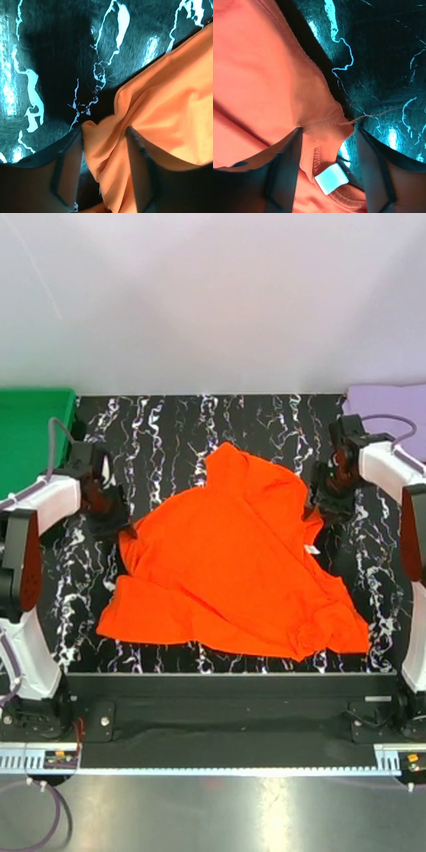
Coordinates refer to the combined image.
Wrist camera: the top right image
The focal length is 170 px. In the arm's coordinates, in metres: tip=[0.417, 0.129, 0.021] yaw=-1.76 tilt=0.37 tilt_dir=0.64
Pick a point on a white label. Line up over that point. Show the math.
White label: at (331, 178)
Where the gripper would land: (329, 130)
Error right in the picture ≈ 0.002 m
Error up in the picture ≈ -0.069 m
Picture right, in the arm's axes = (cos(yaw), sin(yaw)) = (cos(-1.76), sin(-1.76)) = (-0.188, -0.982)
Picture up, in the arm's axes = (-sin(yaw), cos(yaw)) = (0.982, -0.188)
Move = error right × picture right + error up × picture up = 0.002 × (-0.188, -0.982) + (-0.069) × (0.982, -0.188) = (-0.068, 0.011) m
Goal = tip + move = (0.417, 0.129) + (-0.068, 0.011) = (0.349, 0.140) m
Distance to move = √((-0.068)² + 0.011²) = 0.069 m
Already lined up (within 0.02 m)? 0.069 ≥ 0.02, so no
